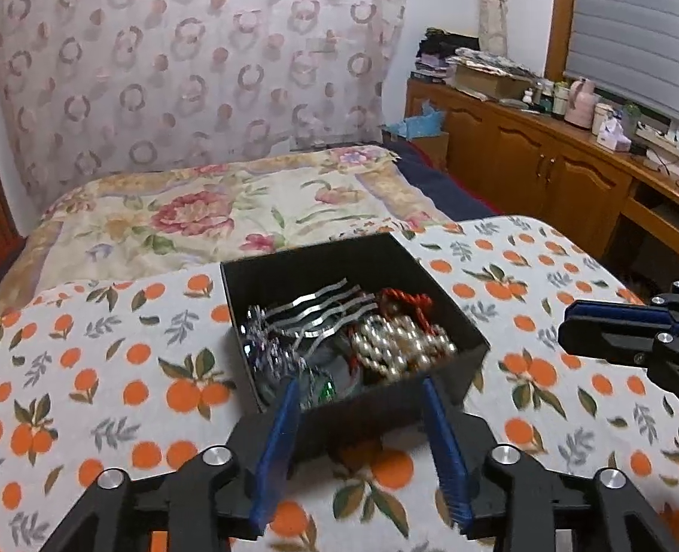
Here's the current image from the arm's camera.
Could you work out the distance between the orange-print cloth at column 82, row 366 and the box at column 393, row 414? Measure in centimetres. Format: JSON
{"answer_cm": 23.5}

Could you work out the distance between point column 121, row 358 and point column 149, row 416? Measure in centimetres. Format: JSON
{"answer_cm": 6.2}

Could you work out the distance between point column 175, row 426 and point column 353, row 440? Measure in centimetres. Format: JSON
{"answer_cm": 11.2}

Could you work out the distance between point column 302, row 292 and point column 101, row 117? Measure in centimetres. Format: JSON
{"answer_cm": 197.0}

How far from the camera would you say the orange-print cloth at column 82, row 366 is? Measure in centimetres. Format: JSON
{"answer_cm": 23.0}

